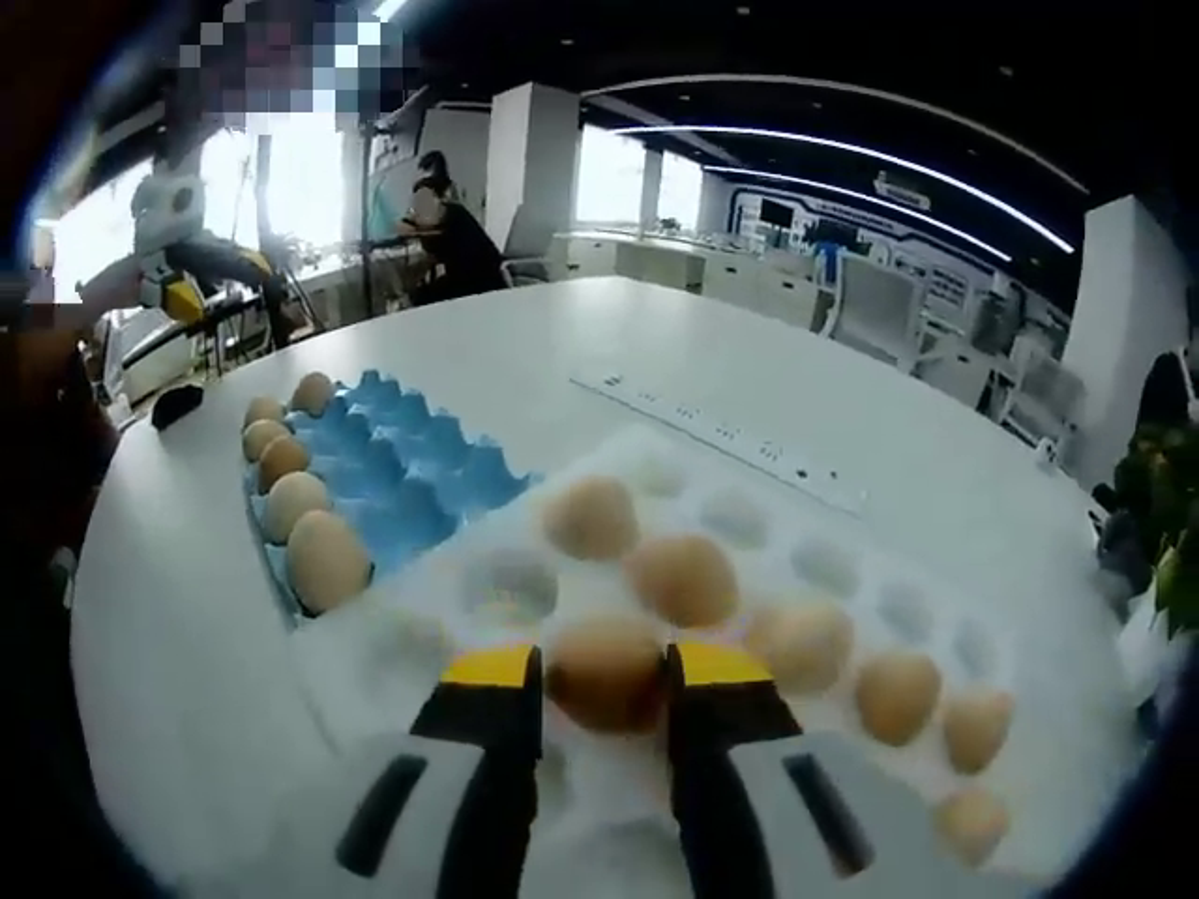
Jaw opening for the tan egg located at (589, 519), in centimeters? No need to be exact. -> Around 4 cm.
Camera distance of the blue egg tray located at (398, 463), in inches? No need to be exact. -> Around 8 in.
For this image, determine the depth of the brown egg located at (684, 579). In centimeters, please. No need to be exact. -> Around 14 cm.
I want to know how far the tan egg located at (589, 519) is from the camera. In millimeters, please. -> Around 165 mm.
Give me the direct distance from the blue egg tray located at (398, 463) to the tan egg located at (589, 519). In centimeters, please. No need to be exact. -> Around 12 cm.
